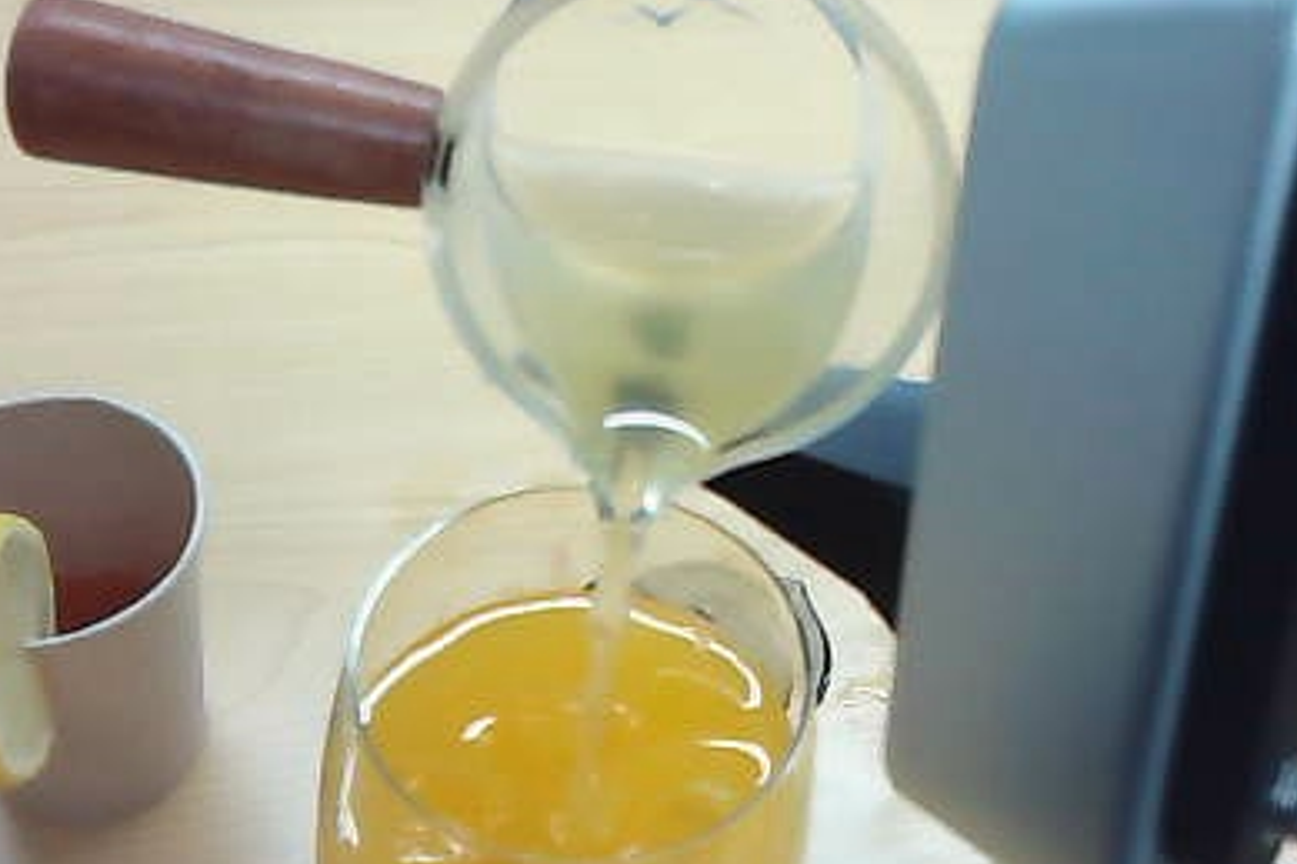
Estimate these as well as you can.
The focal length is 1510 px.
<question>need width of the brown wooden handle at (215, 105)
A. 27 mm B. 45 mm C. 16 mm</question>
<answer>C. 16 mm</answer>
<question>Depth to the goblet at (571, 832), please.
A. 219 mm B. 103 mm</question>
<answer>A. 219 mm</answer>
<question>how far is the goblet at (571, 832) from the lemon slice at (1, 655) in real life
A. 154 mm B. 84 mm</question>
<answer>A. 154 mm</answer>
